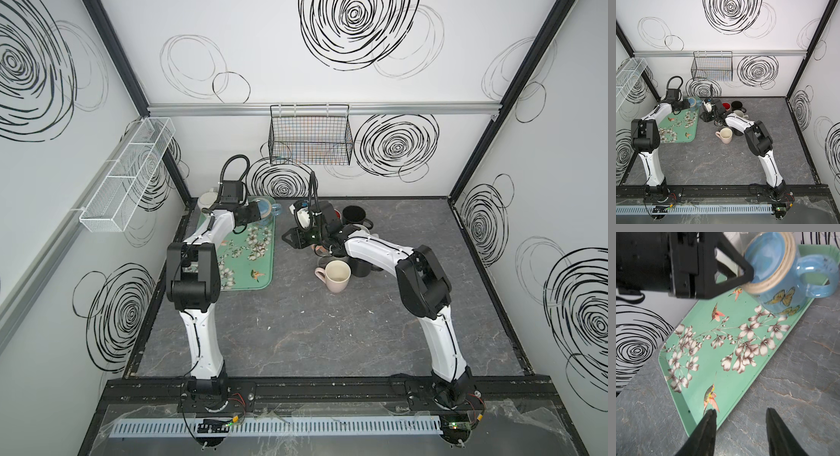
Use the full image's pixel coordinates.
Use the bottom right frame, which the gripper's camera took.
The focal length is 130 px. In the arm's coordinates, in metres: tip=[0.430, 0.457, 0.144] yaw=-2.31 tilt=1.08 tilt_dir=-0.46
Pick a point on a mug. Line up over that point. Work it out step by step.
Mug: at (782, 296)
Where the gripper would land: (777, 419)
Error right in the image ≈ 0.049 m
Error up in the image ≈ 0.139 m
Image right, in the arm's axes = (cos(yaw), sin(yaw)) = (cos(-2.31), sin(-2.31)) = (-0.674, -0.739)
Image up, in the arm's axes = (-sin(yaw), cos(yaw)) = (0.739, -0.674)
Move = error right * image right + error up * image up = 0.049 * (-0.674, -0.739) + 0.139 * (0.739, -0.674) = (0.070, -0.130) m
New position = tip + move = (0.430, 0.457) + (0.070, -0.130) = (0.500, 0.327) m
Length of the move = sqrt(0.070^2 + (-0.130)^2) = 0.148 m
Already lined up (within 0.02 m)? 0.148 >= 0.02, so no
